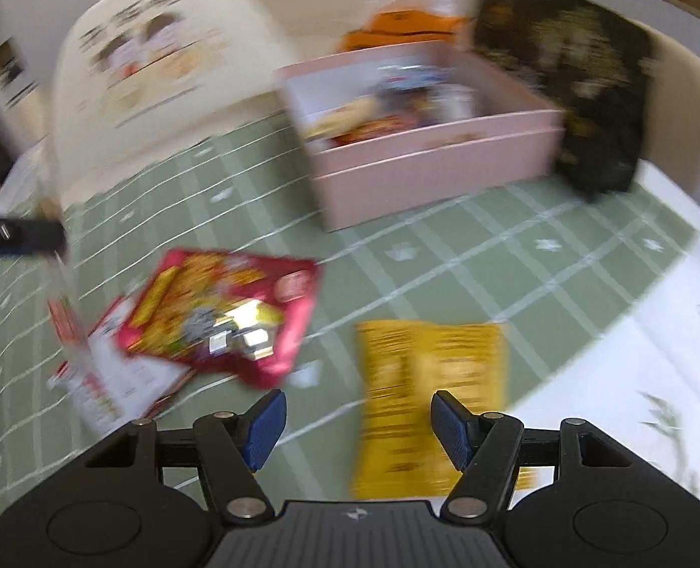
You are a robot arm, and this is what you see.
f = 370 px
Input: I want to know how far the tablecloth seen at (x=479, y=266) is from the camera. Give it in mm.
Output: Roughly 242 millimetres.
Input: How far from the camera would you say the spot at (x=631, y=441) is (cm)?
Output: Roughly 15.4 centimetres.
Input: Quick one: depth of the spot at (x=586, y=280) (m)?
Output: Roughly 0.224 metres.
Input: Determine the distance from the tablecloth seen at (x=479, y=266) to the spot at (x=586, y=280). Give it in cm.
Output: Roughly 8.0 centimetres.
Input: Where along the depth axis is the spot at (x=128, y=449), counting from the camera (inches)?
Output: Roughly 2.8 inches.
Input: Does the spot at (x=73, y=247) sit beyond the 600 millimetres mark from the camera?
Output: No.
